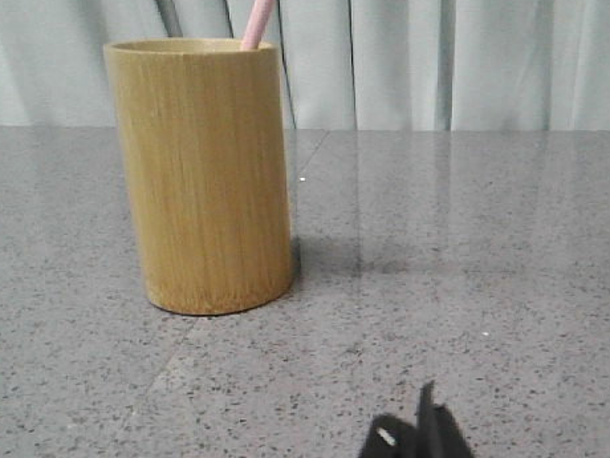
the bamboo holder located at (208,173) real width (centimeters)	7.8
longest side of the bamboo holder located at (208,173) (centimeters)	14.9
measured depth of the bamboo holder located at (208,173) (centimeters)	31.2
